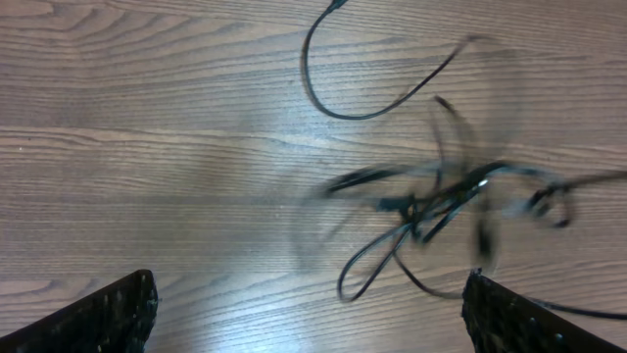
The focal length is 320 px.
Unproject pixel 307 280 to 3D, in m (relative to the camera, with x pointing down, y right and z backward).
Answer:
(0.125, -0.009, -0.384)

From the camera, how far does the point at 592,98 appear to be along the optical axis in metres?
0.428

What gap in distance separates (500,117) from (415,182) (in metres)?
0.141

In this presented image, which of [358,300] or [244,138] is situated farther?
[358,300]

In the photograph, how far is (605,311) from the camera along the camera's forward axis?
465mm

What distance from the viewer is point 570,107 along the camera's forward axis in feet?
1.390

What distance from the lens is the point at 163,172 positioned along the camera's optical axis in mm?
345

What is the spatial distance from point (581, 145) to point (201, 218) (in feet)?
1.663

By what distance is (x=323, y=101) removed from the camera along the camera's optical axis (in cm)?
36.8

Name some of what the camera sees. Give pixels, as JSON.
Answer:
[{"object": "cables", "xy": [430, 204]}]

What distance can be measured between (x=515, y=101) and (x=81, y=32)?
20.00 inches

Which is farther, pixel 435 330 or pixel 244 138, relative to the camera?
pixel 435 330

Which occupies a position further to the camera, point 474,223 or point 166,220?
point 474,223

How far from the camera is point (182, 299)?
361mm

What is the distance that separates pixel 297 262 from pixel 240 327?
102 mm

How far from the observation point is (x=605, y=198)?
447 mm

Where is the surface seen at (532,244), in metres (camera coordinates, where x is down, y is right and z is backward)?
(0.093, 0.299, -0.433)

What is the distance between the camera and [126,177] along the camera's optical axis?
1.113 feet
